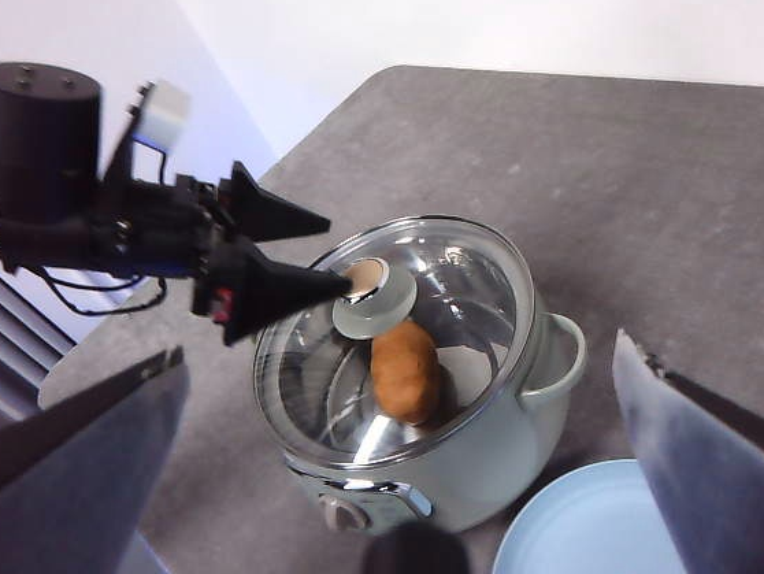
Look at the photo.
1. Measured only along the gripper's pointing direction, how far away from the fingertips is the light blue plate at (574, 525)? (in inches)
Roughly 9.3 inches.
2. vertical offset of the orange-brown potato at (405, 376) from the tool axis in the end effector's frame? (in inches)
The gripper should go 8.0 inches down.
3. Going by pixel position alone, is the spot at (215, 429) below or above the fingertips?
In the shot, the spot at (215, 429) is below the fingertips.
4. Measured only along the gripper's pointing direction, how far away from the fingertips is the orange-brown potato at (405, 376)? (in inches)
Roughly 12.0 inches.
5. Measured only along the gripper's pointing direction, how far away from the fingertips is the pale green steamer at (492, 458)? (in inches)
Roughly 9.2 inches.
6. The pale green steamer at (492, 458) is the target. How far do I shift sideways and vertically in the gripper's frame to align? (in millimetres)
It's 60 millimetres right and 224 millimetres down in the gripper's frame.
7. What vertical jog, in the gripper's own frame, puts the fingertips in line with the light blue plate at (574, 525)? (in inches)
The TCP, moving up or down in the gripper frame to center on the light blue plate at (574, 525), needs to go 11.3 inches down.
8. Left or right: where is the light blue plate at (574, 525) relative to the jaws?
It's right for the light blue plate at (574, 525).
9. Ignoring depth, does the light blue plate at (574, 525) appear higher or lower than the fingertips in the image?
In the image, the light blue plate at (574, 525) appears lower than the fingertips.
